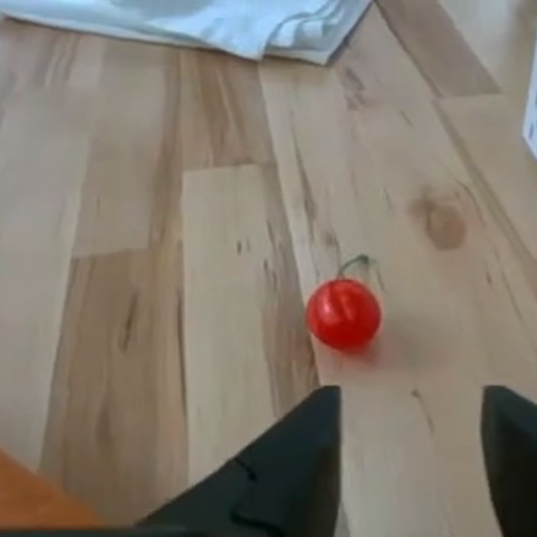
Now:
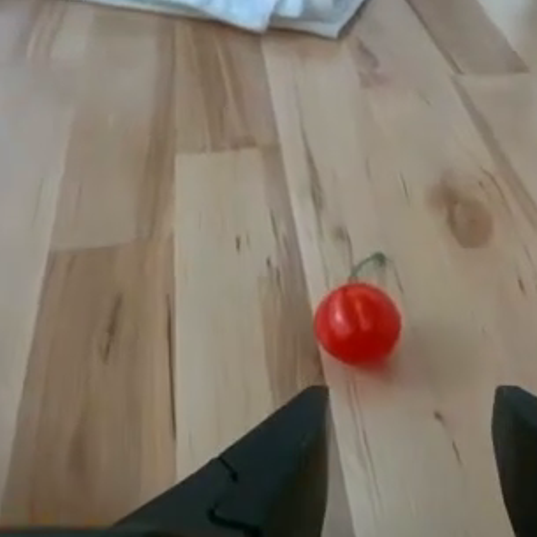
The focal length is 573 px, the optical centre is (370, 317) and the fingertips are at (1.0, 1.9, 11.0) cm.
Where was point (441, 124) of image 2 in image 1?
[421, 142]
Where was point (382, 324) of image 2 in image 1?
[365, 315]
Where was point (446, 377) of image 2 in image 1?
[422, 361]
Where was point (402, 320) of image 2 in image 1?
[382, 311]
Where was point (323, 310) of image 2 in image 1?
[313, 303]
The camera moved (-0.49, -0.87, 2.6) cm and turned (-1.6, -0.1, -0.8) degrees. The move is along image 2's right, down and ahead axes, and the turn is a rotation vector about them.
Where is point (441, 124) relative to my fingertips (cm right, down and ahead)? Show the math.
In image 1: (421, 142)
Lens distortion: small
Corrected for the turn = (421, 142) rotated by (1.6, 0.1, 0.8) degrees = (425, 125)
Shift in x = 425 - 441 = -16 px
Pixels from centre = 425 - 370 = 55 px
Depth = (focal length * move right - pixels from centre * move ahead) / shift = (573 * (-0.49) - 55 * 2.6) / (-16) = (-280.77 - 143) / (-16) = -423.77 / (-16) = 26.5 cm
Right of the camera = (x - centre x) * depth / focal length = (441 - 370) * 26.5 / 573 = 3.3 cm
Down from the camera = (y - centre y) * depth / focal length = (124 - 317) * 26.5 / 573 = -8.9 cm
Offset = (right, down, depth) - fingertips = (3.3, -8.9, 26.5) - (1.0, 1.9, 11.0) = (2.3, -10.8, 15.5) cm
Between the fingers? no
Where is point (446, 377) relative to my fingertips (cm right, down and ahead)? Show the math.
In image 1: (422, 361)
Lens distortion: small
Corrected for the turn = (422, 361) rotated by (1.6, 0.1, 0.8) degrees = (422, 346)
Shift in y = 346 - 377 = -31 px
Pixels from centre = 346 - 317 = 29 px
Depth = (focal length * move down - pixels from centre * move ahead) / shift = (573 * (-0.87) - 29 * 2.6) / (-31) = (-498.51 - 75.4) / (-31) = -573.91 / (-31) = 18.5 cm
Right of the camera = (x - centre x) * depth / focal length = (446 - 370) * 18.5 / 573 = 2.5 cm
Down from the camera = (y - centre y) * depth / focal length = (377 - 317) * 18.5 / 573 = 1.9 cm
Offset = (right, down, depth) - fingertips = (2.5, 1.9, 18.5) - (1.0, 1.9, 11.0) = (1.5, 0.0, 7.5) cm
Between the fingers? no
